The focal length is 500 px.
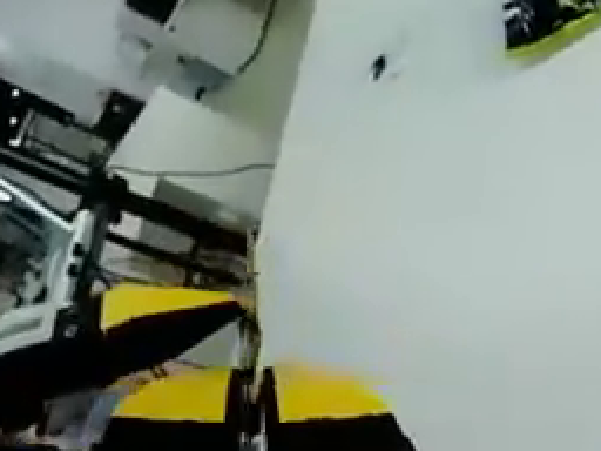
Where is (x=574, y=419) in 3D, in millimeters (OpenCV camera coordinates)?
(125, 92, 190)

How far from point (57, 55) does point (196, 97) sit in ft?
4.610

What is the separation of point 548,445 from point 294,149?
1.453 feet

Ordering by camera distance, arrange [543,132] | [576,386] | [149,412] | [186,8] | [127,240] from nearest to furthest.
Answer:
[149,412] → [576,386] → [543,132] → [127,240] → [186,8]

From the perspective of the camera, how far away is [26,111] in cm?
482.8

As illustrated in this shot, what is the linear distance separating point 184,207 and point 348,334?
1864 millimetres

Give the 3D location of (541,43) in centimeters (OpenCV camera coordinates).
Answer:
(15.7, -10.9, 27.5)

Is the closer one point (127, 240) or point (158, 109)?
point (127, 240)

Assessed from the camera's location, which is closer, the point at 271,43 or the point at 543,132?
the point at 543,132

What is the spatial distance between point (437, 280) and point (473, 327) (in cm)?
4.7

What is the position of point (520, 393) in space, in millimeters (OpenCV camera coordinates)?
(110, 87, 222)

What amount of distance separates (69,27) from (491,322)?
482.5 cm

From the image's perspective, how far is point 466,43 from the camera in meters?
0.355

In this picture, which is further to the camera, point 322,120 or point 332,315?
point 322,120

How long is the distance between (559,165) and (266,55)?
11.668 ft

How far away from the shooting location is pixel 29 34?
390.4cm

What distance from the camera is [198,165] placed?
2.078 m

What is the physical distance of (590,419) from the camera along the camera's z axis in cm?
18.3

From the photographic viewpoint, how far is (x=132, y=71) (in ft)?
14.216

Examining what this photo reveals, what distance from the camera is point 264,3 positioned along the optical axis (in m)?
3.803

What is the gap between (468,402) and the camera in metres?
0.247

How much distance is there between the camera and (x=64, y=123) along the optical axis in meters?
4.786

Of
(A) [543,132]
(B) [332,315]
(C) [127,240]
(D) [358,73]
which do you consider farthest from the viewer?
(C) [127,240]
